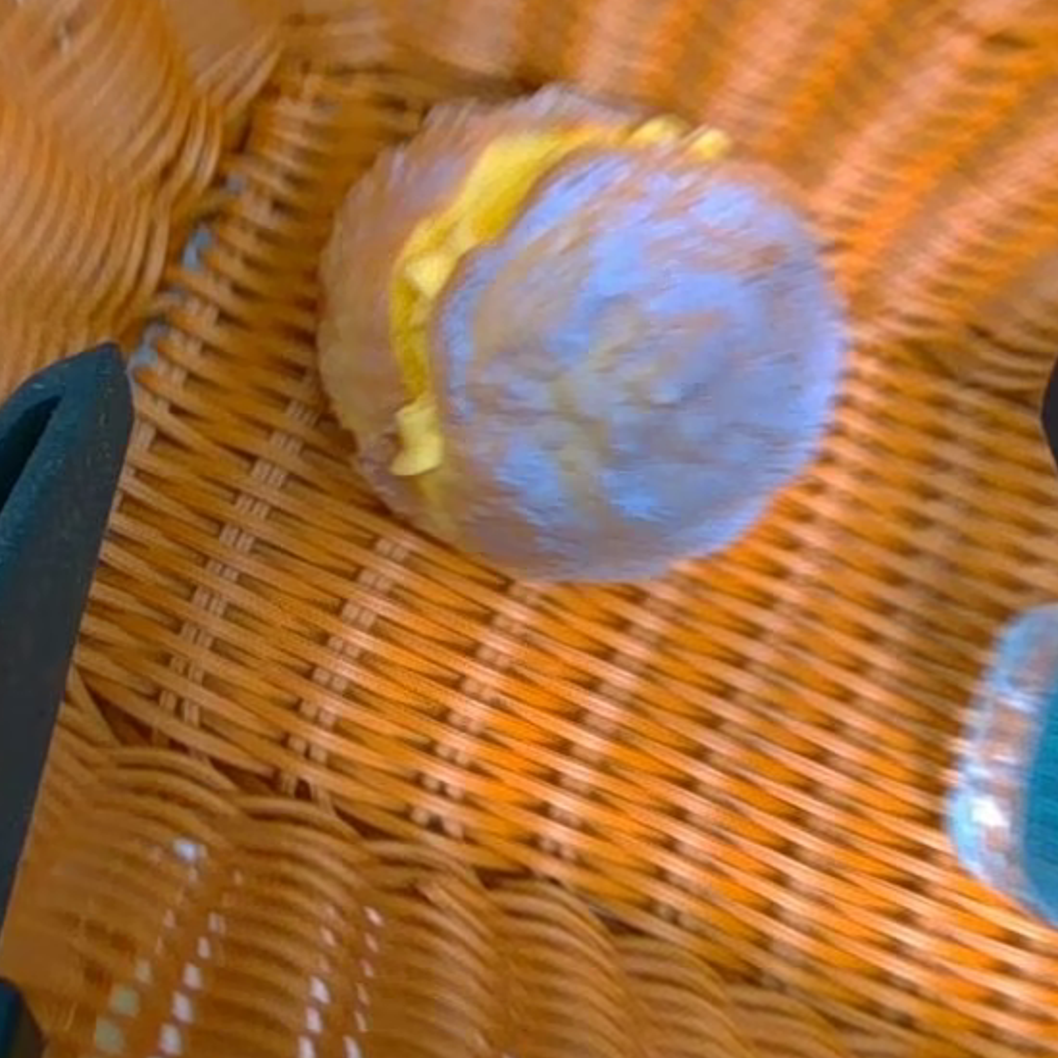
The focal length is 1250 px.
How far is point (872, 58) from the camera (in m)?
0.184
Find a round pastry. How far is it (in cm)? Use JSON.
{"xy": [581, 316], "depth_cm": 15.7}
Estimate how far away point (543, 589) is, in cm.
21.4
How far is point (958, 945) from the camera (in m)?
0.224
